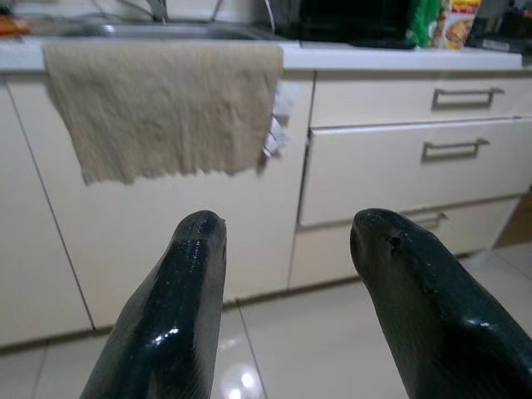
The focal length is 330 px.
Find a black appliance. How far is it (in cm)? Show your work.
Position in the image: (379, 22)
Edge pixels: (276, 23), (409, 23)
Size in the image = 409 - 276 = 133 px
True size ≈ 34.1 cm
Depth = focal length × true size / size in the image = 330 × 34.1 / 133 = 84.6 cm
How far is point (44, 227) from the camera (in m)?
0.705
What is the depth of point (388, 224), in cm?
8.3
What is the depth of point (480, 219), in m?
1.100
